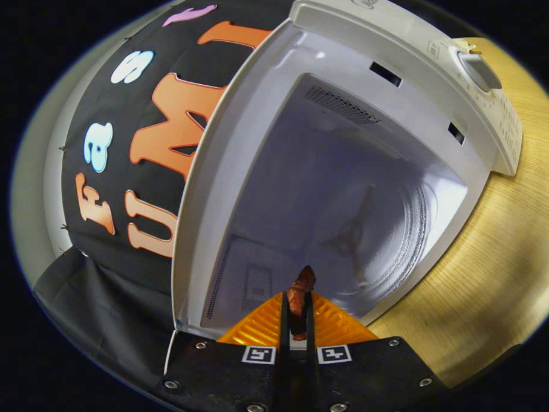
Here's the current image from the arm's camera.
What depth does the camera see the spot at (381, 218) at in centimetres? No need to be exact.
approximately 22 cm
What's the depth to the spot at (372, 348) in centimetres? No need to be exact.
approximately 5 cm
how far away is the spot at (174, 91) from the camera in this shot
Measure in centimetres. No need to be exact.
approximately 44 cm
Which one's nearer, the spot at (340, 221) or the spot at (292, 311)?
the spot at (292, 311)
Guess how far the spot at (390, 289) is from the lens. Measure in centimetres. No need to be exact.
approximately 17 cm
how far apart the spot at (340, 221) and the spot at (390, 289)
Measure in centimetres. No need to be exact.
approximately 15 cm
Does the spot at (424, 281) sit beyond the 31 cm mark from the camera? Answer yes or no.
no
